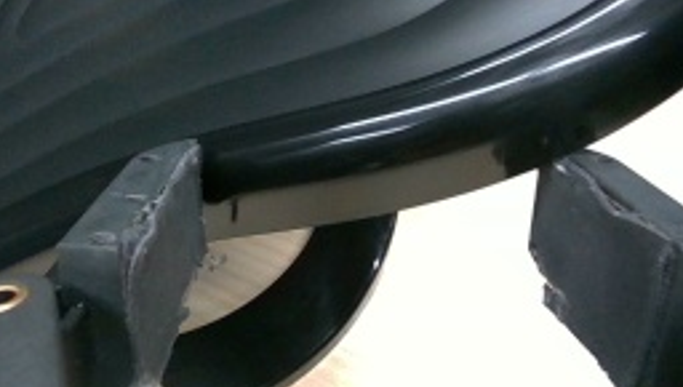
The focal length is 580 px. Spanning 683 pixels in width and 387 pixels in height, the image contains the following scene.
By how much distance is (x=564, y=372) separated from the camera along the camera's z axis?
274mm

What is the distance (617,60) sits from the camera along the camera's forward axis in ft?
0.285

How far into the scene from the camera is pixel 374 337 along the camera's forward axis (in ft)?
0.907

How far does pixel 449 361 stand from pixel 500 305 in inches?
1.56

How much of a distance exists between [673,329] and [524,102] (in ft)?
0.117

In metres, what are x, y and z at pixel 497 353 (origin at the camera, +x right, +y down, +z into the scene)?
(0.072, 0.073, 0.277)

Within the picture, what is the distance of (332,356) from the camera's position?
270mm

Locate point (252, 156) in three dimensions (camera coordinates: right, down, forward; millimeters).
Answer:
(-15, -6, 96)

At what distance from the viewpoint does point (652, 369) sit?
0.243 feet

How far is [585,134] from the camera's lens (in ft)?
0.301

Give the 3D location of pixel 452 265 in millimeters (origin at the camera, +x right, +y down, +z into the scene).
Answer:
(56, 36, 301)

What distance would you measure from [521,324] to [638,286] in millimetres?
223

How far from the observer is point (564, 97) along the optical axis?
8.7 centimetres

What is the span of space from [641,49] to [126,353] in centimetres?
8.4

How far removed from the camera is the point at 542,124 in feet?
0.292

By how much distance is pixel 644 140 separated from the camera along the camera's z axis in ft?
1.183
